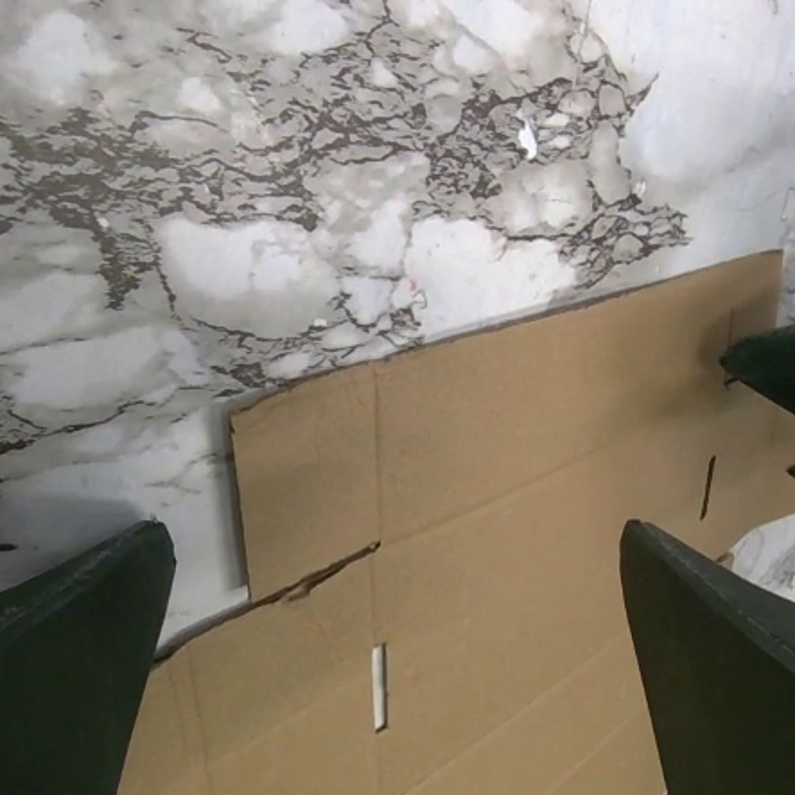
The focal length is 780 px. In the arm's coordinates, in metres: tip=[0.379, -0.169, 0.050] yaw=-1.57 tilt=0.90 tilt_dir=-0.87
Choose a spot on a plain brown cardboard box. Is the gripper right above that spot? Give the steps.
Plain brown cardboard box: at (453, 465)
Going straight down, the gripper lands at: (290, 487)
Gap right in the picture ≈ 0.051 m
Gap up in the picture ≈ -0.009 m, after correcting for the viewing angle (in raw pixels, the point is above the landing spot)
Picture right, in the arm's axes = (cos(yaw), sin(yaw)) = (cos(-1.57), sin(-1.57)) = (0.001, -1.000)
Picture up, in the arm's axes = (-sin(yaw), cos(yaw)) = (1.000, 0.001)
Move = gap right × picture right + gap up × picture up = 0.051 × (0.001, -1.000) + (-0.009) × (1.000, 0.001) = (-0.009, -0.051) m
New position = tip + move = (0.379, -0.169) + (-0.009, -0.051) = (0.370, -0.220) m
Length of the move = √((-0.009)² + (-0.051)²) = 0.052 m
Lined up (within 0.02 m)? 0.052 ≥ 0.02, so no
